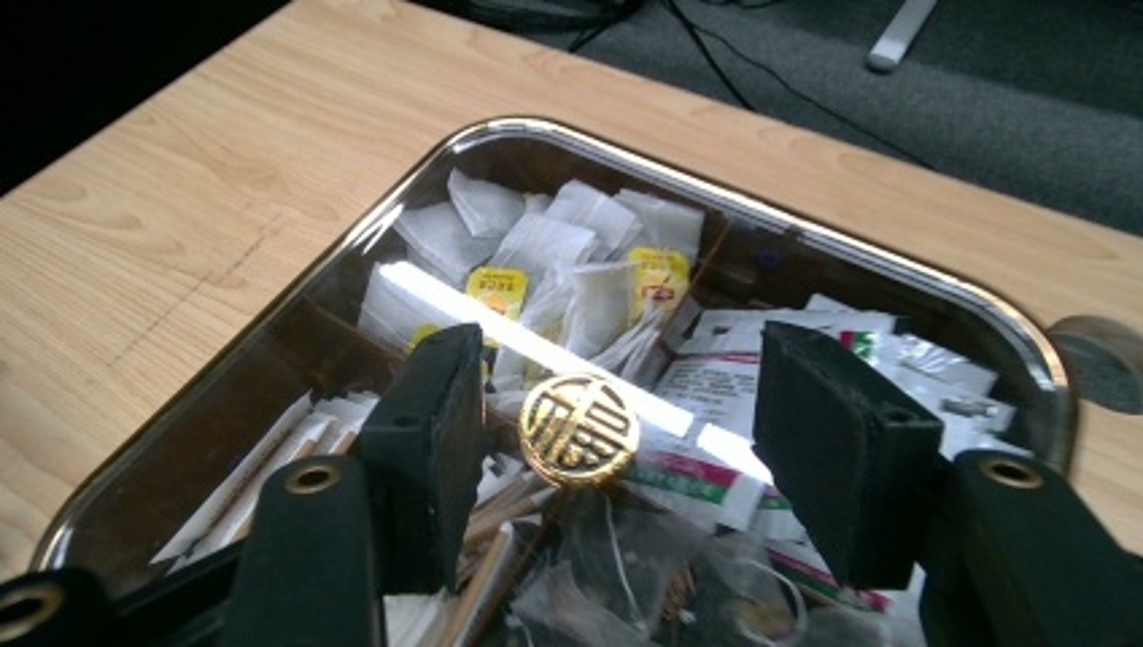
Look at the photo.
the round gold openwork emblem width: 3.2 cm.
